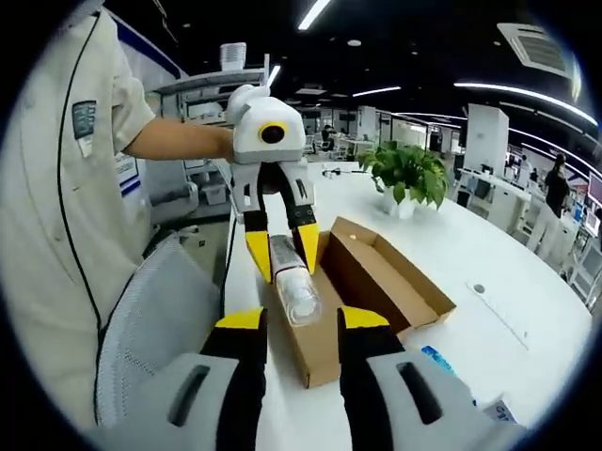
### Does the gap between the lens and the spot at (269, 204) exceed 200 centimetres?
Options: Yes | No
No

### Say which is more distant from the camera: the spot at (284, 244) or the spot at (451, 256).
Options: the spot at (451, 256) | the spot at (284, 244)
the spot at (451, 256)

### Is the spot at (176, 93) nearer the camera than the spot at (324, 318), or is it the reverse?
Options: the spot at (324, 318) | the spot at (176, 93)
the spot at (324, 318)

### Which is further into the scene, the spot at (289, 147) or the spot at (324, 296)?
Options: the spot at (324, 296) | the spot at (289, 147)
the spot at (324, 296)

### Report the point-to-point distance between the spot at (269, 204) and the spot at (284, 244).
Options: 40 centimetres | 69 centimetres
69 centimetres

